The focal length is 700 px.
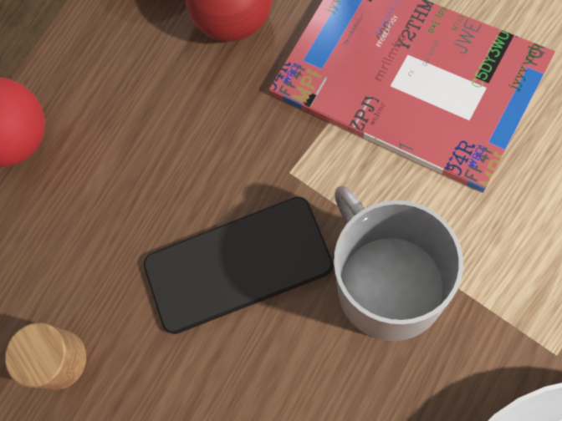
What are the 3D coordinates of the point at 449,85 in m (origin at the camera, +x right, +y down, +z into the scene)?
(0.151, -0.112, 0.629)

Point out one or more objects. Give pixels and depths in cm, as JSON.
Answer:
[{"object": "book", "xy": [416, 81], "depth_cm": 63.4}, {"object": "mug", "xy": [395, 266], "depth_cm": 59.3}, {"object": "cylinder", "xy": [45, 357], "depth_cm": 55.6}, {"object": "phone", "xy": [237, 265], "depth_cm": 60.4}]

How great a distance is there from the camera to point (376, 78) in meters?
0.639

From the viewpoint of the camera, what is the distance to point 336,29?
0.658 metres

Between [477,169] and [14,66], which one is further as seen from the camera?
[14,66]

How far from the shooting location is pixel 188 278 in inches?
23.81

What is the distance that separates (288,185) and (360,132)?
0.080 meters

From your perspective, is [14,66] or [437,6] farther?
[14,66]

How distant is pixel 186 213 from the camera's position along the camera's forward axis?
0.631 metres

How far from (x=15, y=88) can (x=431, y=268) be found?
398 mm

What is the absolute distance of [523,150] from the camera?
616 millimetres

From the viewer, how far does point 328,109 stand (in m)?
0.635

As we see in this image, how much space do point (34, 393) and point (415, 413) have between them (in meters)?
0.323

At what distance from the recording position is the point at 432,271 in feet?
1.932

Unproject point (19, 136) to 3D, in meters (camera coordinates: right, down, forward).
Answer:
(-0.232, -0.066, 0.612)

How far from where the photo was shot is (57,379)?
22.04 inches

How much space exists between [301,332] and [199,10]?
0.987 ft

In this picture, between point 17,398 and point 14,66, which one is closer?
point 17,398
